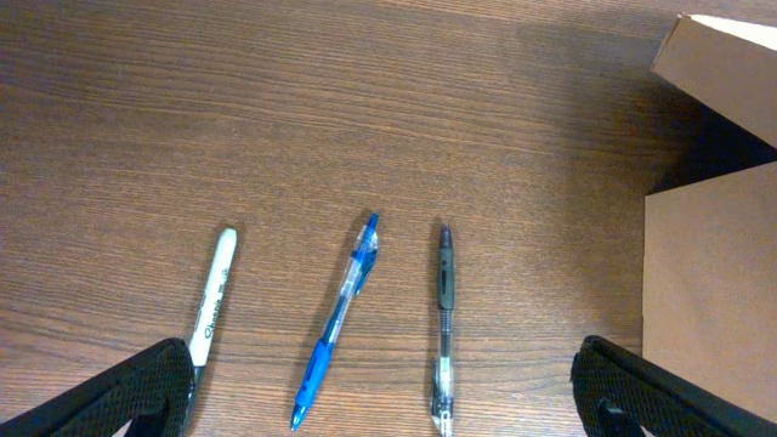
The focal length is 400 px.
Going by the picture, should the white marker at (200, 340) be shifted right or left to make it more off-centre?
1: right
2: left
2
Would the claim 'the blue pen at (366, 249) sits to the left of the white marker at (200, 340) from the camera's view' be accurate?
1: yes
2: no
2
